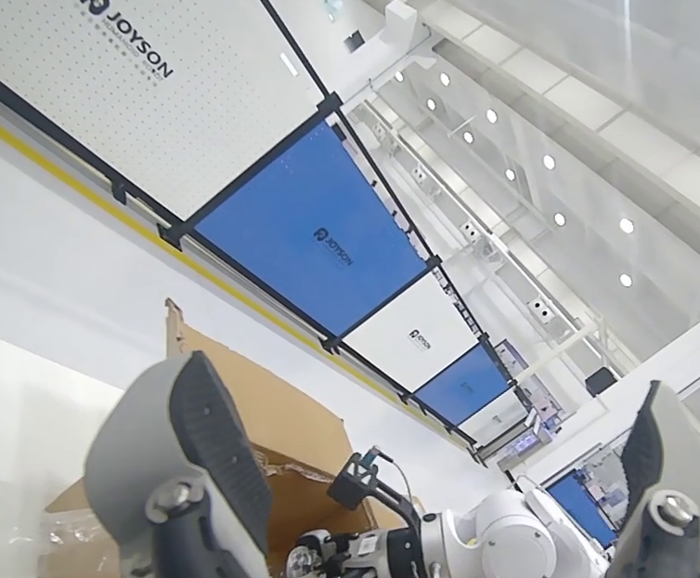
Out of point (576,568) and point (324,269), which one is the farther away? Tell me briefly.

Of point (576,568) and point (324,269), the more distant from the viewpoint is point (324,269).

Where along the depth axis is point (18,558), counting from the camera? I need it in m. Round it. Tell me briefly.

Point (18,558) has a depth from the camera of 0.4 metres.

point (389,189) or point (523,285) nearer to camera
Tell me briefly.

Comparing point (389,189) and point (523,285), the smaller distance from the camera belongs to point (389,189).

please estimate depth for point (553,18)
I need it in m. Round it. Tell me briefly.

In this image, the depth of point (553,18) is roughly 5.3 metres.

